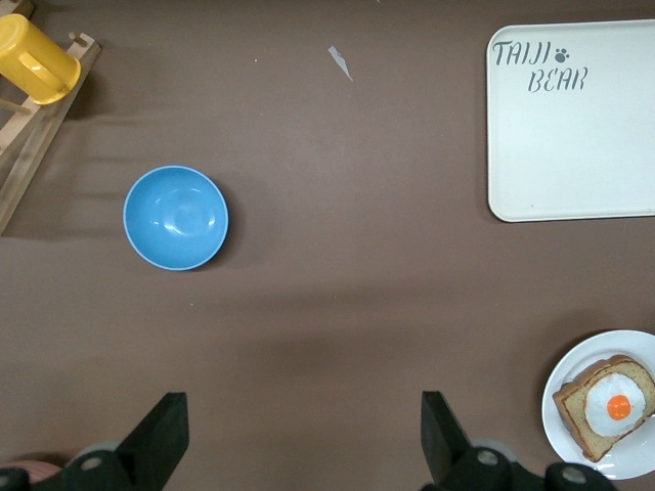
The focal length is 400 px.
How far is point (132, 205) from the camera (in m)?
0.505
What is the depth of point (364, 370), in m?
0.576
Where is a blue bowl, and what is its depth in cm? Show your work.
Pixel: (177, 217)
Endpoints: (123, 218), (228, 218)
Span in the image = 228 - 123 = 105 px
True span ≈ 13.1 cm
Distance = focal length · true span / span in the image = 400 · 13.1 / 105 = 49.9 cm
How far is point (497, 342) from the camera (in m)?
0.575
